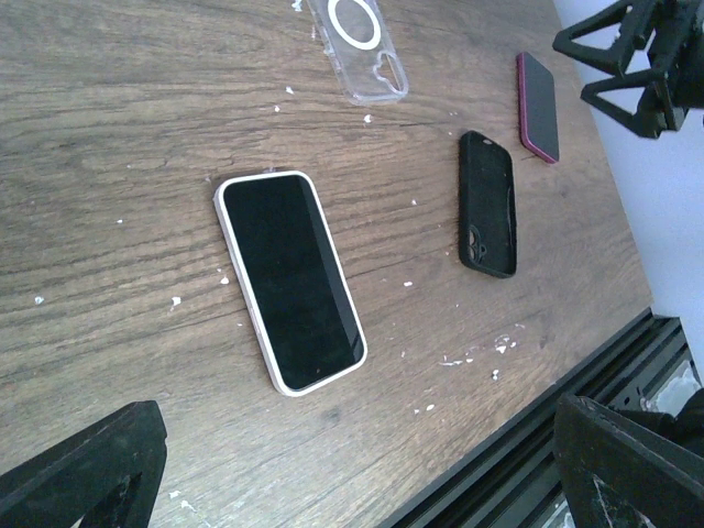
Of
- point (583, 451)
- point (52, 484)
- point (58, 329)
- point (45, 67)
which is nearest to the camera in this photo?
point (52, 484)

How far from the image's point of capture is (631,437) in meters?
0.071

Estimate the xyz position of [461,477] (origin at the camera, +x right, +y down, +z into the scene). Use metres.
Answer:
(0.089, 0.179, 0.364)

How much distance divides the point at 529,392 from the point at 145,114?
1.371 feet

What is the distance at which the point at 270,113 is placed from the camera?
328 millimetres

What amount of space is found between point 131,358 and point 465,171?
34.1cm

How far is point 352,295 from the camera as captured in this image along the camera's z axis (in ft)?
1.107

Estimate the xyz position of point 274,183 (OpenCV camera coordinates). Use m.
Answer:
(-0.058, -0.060, 0.307)

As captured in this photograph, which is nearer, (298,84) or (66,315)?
(66,315)

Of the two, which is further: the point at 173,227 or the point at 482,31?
the point at 482,31

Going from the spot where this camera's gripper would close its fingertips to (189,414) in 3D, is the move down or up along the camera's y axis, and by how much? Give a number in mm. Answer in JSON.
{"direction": "down", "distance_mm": 52}

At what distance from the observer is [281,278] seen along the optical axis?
0.294 meters

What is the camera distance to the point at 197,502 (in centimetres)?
24.7

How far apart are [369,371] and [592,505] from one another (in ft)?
0.839

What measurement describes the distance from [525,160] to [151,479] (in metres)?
0.528

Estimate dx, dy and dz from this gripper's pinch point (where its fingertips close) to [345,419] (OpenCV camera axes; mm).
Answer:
(-8, 75, 217)

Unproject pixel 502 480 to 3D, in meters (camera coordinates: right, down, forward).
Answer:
(0.133, 0.194, 0.390)

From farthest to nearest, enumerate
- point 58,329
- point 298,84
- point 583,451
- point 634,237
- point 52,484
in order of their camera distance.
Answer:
point 634,237
point 298,84
point 58,329
point 583,451
point 52,484

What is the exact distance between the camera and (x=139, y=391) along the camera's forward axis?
0.791ft

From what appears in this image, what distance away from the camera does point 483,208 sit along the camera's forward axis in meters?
0.446

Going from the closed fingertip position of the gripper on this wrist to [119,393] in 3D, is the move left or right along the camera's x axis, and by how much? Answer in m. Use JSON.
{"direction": "left", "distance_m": 0.132}

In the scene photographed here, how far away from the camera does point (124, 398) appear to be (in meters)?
0.237

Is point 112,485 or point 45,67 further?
point 45,67

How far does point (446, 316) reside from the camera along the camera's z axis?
0.391 metres

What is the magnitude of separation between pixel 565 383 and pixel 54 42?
0.537m

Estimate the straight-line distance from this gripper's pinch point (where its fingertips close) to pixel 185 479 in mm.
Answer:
200

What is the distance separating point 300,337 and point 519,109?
1.391 ft
